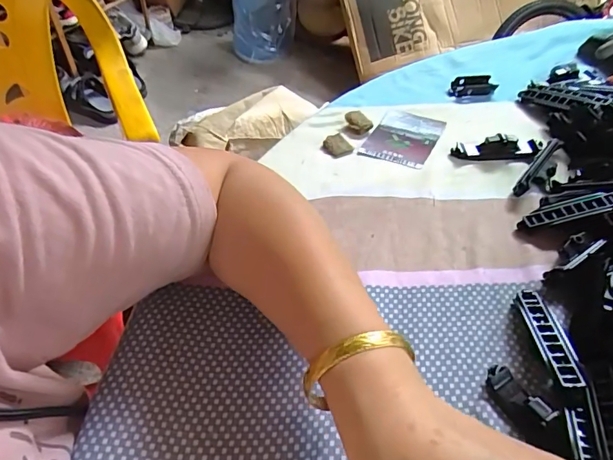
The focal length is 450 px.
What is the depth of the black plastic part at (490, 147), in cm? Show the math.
Edges: (451, 148), (543, 146)
True size ~ 8.3 cm
Size in pixels = sqrt((543 - 451)**2 + (148 - 146)**2) = 92 px
Depth = focal length * true size / size in pixels = 450 * 8.3 / 92 = 40.6 cm
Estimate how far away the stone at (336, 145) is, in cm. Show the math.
Edges: (327, 136), (345, 155)
True size ~ 2.5 cm
Size in pixels = sqrt((345 - 327)**2 + (155 - 136)**2) = 26 px
Depth = focal length * true size / size in pixels = 450 * 2.5 / 26 = 43.3 cm
